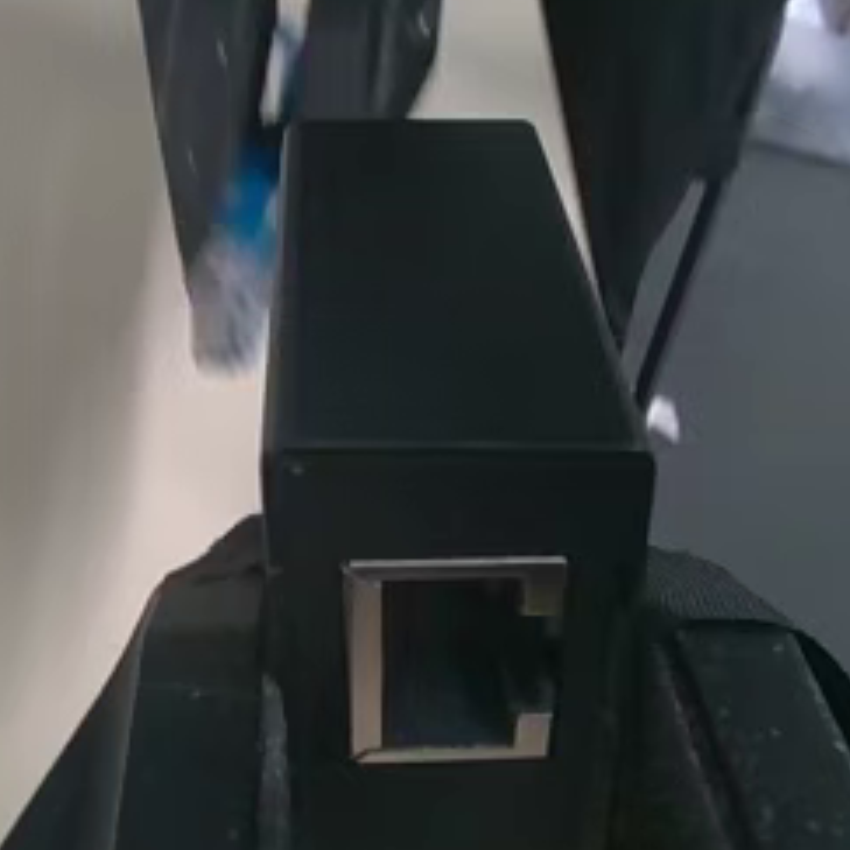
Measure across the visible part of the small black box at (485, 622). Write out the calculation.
Physical size ~ 2.0 cm
Edges: (271, 622), (624, 622)
Apparent size = 624 - 271 = 353 px
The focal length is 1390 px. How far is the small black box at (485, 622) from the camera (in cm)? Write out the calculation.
Depth = focal length * physical size / apparent size = 1390 * 2.0 / 353 = 7.9 cm
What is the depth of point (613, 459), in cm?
7.3
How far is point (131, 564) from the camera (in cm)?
23.5
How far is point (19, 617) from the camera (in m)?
0.219
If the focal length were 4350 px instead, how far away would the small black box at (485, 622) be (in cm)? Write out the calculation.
Depth = focal length * physical size / apparent size = 4350 * 2.0 / 353 = 24.6 cm
